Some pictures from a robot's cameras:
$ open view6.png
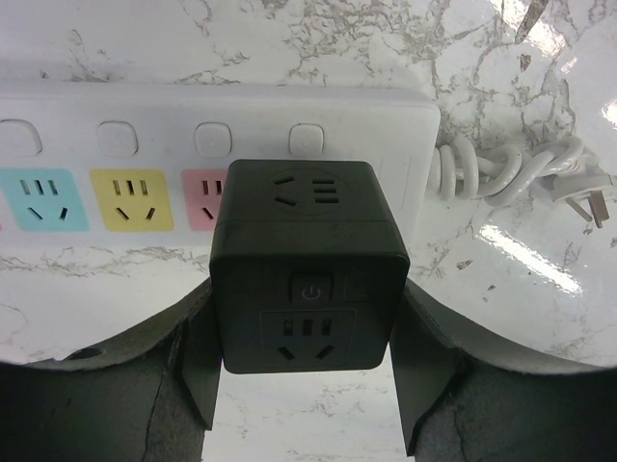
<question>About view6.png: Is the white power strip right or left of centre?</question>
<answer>Left.</answer>
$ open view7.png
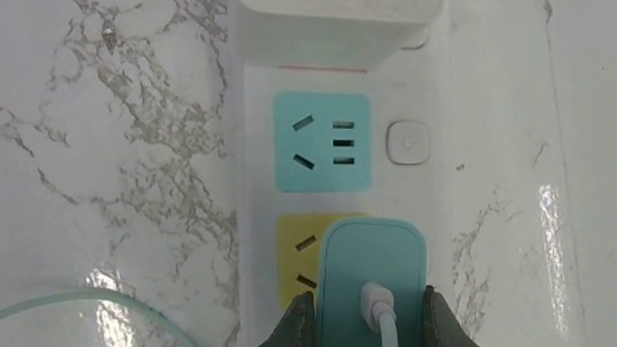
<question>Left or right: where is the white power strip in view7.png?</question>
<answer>Right.</answer>
